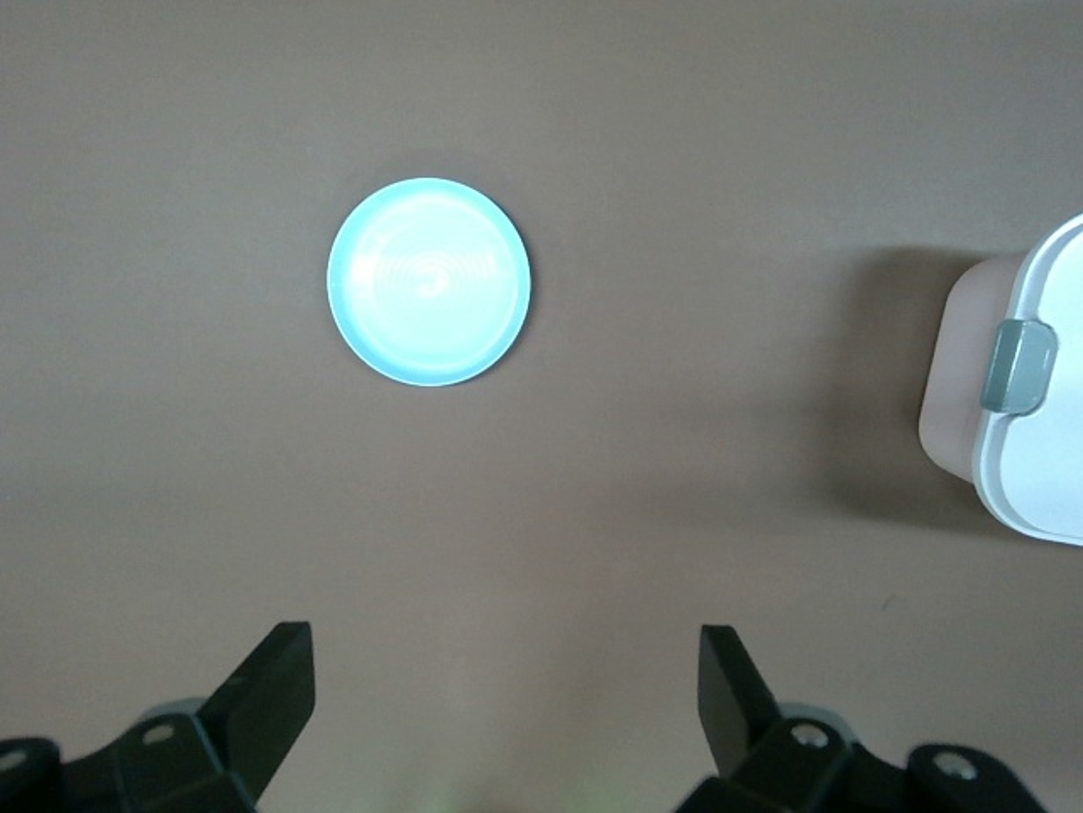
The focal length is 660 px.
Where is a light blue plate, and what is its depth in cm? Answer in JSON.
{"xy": [430, 283], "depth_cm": 60.3}
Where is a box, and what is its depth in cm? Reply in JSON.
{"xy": [1033, 407], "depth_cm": 45.4}
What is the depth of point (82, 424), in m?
0.639
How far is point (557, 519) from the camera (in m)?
0.638
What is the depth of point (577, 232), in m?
0.598
